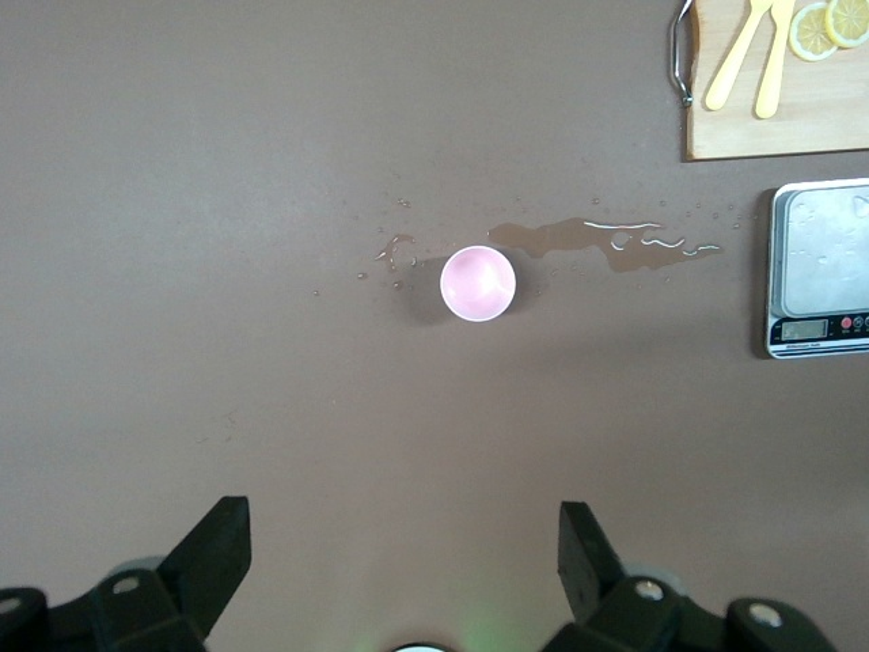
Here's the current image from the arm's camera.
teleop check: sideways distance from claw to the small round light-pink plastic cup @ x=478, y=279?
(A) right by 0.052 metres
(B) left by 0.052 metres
(A) right by 0.052 metres

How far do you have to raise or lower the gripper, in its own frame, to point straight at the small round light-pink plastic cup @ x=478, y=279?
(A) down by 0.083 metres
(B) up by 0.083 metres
(B) up by 0.083 metres

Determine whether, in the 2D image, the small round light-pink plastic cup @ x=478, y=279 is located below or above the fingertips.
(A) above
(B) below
(A) above

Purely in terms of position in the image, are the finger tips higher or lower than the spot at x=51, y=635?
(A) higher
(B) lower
(A) higher

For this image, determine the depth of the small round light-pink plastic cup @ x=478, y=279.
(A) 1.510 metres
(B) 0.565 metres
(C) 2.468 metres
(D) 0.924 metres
(B) 0.565 metres

